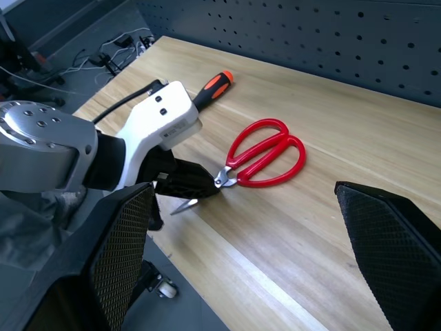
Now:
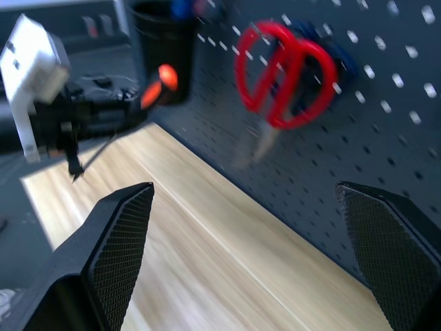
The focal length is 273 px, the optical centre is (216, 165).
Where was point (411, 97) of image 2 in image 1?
out of view
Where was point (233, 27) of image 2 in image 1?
out of view
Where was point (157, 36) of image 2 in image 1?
out of view
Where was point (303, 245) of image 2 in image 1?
[352, 92]
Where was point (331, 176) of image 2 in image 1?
out of view
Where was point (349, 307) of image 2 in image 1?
[423, 138]
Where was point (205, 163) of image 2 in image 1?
[222, 52]
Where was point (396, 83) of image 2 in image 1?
out of view
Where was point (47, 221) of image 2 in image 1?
hidden
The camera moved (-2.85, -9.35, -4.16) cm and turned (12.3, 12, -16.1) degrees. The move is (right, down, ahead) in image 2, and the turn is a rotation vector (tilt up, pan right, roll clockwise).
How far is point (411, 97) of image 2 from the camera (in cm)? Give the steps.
In image 1: out of view, so can't triangulate
Depth by eye: about 20.7 cm
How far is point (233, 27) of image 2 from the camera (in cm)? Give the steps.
In image 1: out of view, so can't triangulate
Depth by eye: about 31.6 cm
